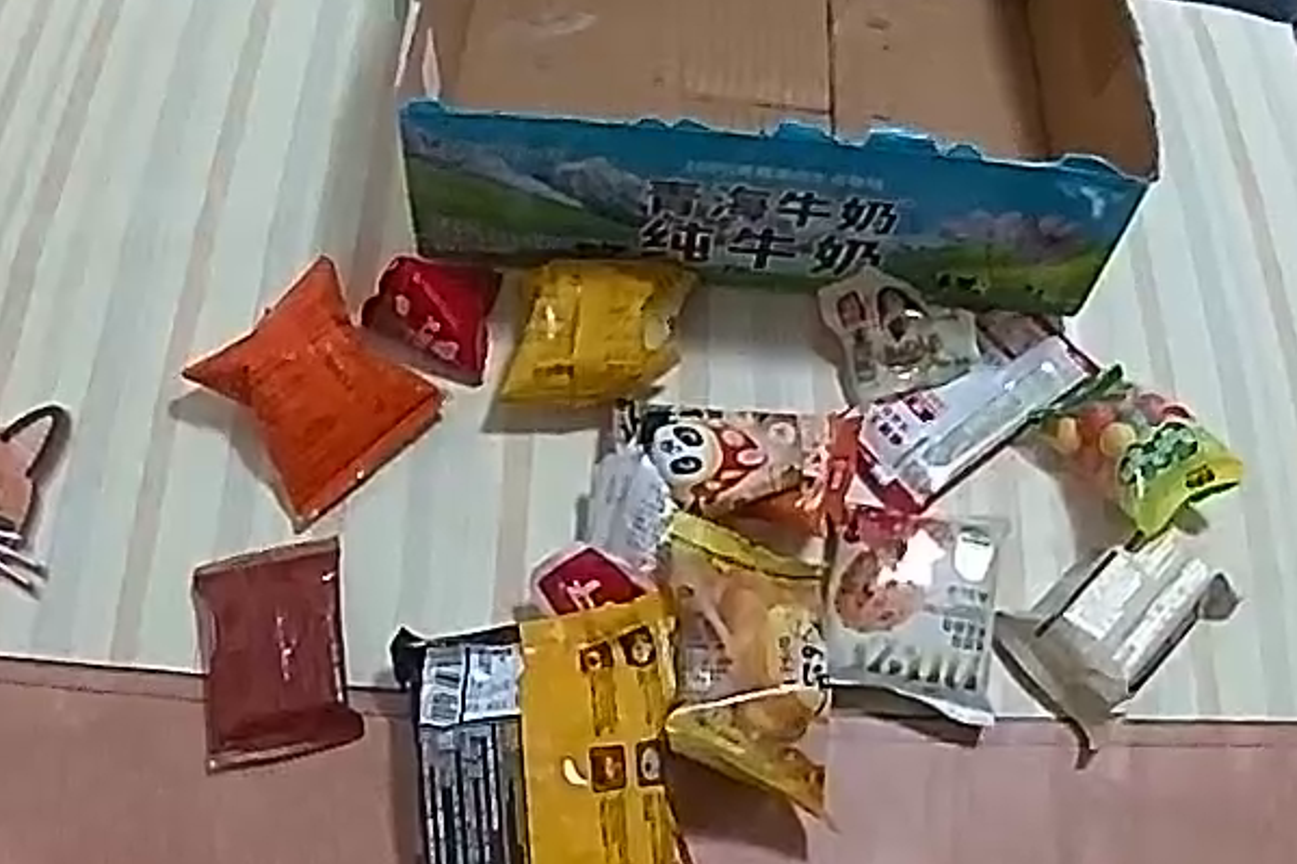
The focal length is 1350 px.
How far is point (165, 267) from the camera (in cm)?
63.4
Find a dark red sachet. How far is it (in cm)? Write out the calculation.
Location: (273, 655)
Opposite edges: (259, 552), (287, 760)
Size in pixels = sqrt((287 - 259)^2 + (760 - 552)^2) = 210 px
Physical size: about 9.0 cm
Distance = focal length * physical size / size in pixels = 1350 * 9.0 / 210 = 57.9 cm
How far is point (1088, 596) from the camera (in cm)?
57.1
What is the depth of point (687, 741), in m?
0.51
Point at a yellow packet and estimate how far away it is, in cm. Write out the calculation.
Location: (587, 330)
Opposite edges: (514, 330), (678, 342)
Size in pixels = sqrt((678 - 514)^2 + (342 - 330)^2) = 164 px
Physical size: about 7.5 cm
Distance = focal length * physical size / size in pixels = 1350 * 7.5 / 164 = 61.7 cm
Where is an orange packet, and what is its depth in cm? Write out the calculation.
Location: (312, 390)
Opposite edges: (258, 318), (380, 468)
Size in pixels = sqrt((380 - 258)^2 + (468 - 318)^2) = 193 px
Physical size: about 9.0 cm
Distance = focal length * physical size / size in pixels = 1350 * 9.0 / 193 = 63.0 cm
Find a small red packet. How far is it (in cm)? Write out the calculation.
Location: (436, 308)
Opposite edges: (361, 305), (493, 331)
Size in pixels = sqrt((493 - 361)^2 + (331 - 305)^2) = 135 px
Physical size: about 6.2 cm
Distance = focal length * physical size / size in pixels = 1350 * 6.2 / 135 = 62.0 cm
